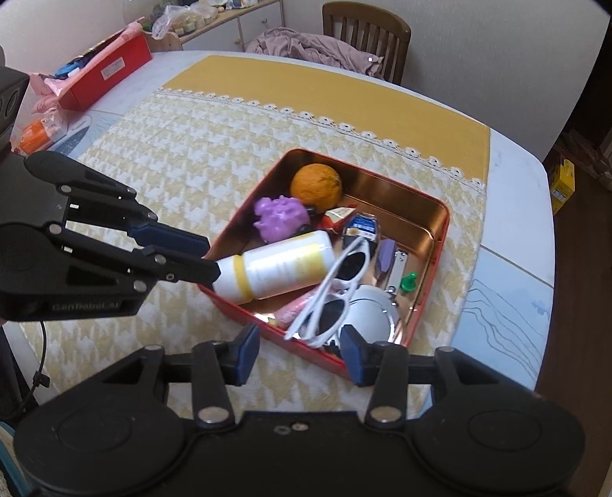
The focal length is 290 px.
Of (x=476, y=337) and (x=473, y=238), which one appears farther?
(x=473, y=238)

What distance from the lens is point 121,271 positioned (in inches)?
4.97

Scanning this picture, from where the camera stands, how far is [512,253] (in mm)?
308

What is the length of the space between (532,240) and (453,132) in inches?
8.58

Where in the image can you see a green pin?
(408, 283)

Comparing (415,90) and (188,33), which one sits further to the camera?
(415,90)

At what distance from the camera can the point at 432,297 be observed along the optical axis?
0.929 feet

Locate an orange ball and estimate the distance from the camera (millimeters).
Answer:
(315, 184), 289 millimeters

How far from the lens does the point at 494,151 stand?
39.9 cm

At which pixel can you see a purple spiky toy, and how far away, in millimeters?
(279, 216), 274 millimeters

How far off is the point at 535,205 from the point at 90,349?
0.643m

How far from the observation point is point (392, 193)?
0.297 m

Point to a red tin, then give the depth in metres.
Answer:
(444,230), 0.254 metres

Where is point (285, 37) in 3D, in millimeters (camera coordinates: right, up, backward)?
(-73, 783, -874)

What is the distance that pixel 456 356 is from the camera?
0.085 m

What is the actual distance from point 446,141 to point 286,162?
10.71 inches

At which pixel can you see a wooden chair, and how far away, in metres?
[366,23], 0.873 metres

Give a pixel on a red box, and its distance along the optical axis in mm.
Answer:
(107, 69), 566 mm

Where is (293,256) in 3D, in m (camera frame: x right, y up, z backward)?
(-0.010, -0.006, -0.242)

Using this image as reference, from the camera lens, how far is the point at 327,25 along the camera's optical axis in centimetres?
97.7

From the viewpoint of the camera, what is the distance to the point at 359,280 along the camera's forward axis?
0.242 m

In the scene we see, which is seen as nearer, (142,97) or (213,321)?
(213,321)
